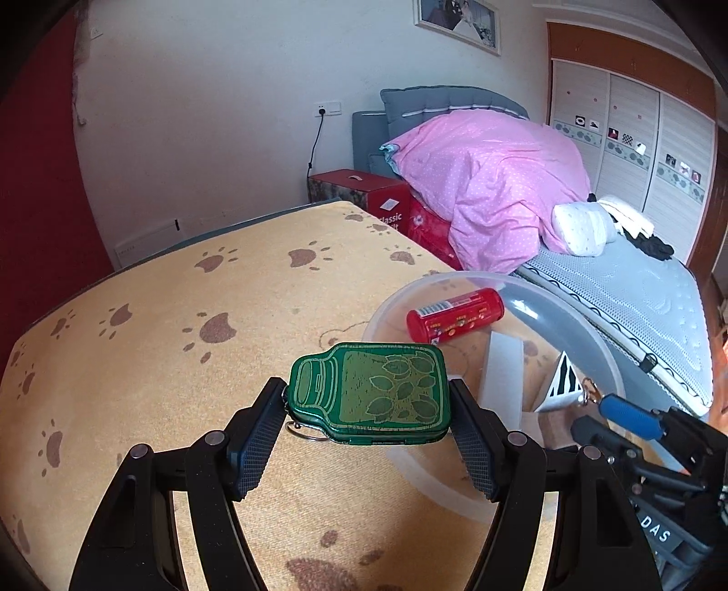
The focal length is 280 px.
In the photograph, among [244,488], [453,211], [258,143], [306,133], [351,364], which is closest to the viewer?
[244,488]

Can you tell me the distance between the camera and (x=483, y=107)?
1565 mm

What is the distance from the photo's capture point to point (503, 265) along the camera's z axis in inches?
39.39

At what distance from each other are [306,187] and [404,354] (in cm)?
158.7

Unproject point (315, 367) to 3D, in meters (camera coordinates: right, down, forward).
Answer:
(-0.020, 0.023, 0.109)

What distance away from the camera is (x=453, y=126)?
1.219 meters

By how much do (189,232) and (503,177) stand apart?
4.952ft

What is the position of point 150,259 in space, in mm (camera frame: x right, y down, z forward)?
(-349, -81, 353)

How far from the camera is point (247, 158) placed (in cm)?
121.9

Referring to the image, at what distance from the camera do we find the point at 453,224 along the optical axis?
3.674ft

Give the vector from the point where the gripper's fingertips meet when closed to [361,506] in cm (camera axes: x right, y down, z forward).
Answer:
(-0.2, 8.3, 0.7)

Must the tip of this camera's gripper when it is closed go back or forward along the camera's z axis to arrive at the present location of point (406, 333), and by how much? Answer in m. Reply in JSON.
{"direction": "forward", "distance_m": 0.100}

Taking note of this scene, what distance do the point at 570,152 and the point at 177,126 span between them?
2.385 meters

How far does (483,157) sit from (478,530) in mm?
1165

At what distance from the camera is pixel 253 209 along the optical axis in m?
1.389

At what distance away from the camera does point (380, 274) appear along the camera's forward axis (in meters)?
0.314

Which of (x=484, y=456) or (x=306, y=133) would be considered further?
(x=306, y=133)

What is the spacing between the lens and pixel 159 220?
110.9cm

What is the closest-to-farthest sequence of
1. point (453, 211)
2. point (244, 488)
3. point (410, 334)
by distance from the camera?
point (244, 488) < point (410, 334) < point (453, 211)

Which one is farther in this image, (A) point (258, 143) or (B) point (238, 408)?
(A) point (258, 143)

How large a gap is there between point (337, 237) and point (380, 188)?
905 millimetres

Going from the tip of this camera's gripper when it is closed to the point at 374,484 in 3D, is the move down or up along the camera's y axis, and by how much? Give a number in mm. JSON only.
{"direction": "down", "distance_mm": 73}

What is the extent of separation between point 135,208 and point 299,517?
1546mm

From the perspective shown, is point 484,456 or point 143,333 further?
point 143,333

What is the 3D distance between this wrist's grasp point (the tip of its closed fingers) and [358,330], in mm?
119

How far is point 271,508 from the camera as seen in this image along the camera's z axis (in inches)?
5.22

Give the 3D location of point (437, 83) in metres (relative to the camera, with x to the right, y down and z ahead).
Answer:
(0.529, -1.647, 1.508)
